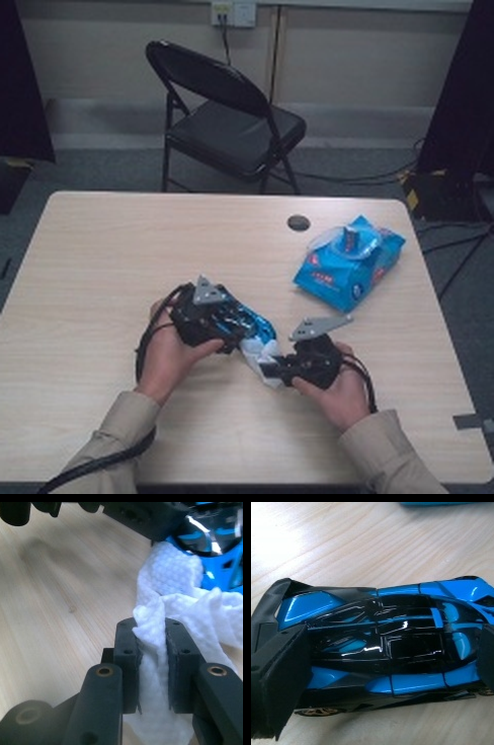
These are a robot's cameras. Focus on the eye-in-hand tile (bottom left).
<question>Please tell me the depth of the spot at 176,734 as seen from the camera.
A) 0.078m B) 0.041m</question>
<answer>A</answer>
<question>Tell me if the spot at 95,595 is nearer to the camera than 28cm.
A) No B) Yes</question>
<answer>B</answer>
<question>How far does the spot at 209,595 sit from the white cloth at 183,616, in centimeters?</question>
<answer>1.3cm.</answer>
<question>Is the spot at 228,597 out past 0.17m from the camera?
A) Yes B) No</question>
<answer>B</answer>
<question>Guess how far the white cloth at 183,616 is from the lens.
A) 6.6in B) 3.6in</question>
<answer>B</answer>
